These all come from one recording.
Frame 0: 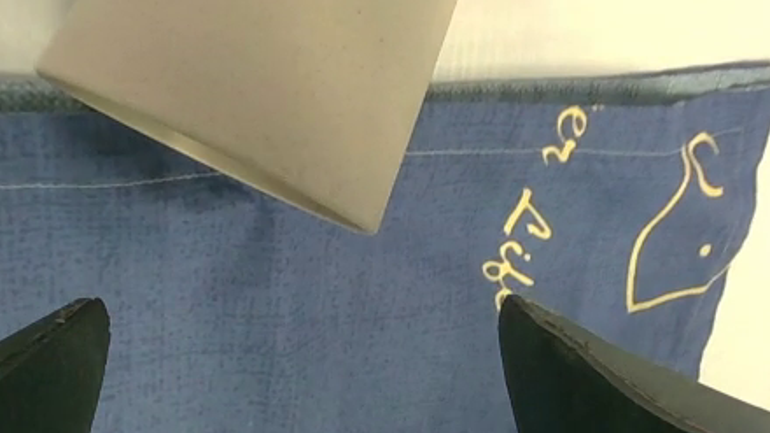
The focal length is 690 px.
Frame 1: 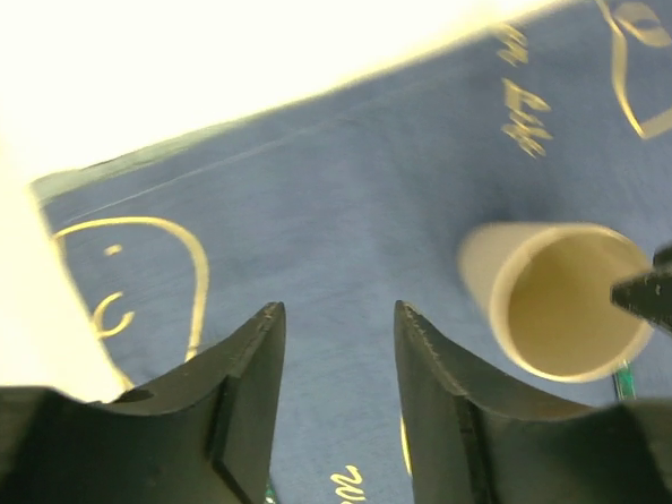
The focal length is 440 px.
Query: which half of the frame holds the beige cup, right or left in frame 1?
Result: right
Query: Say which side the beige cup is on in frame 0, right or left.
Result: left
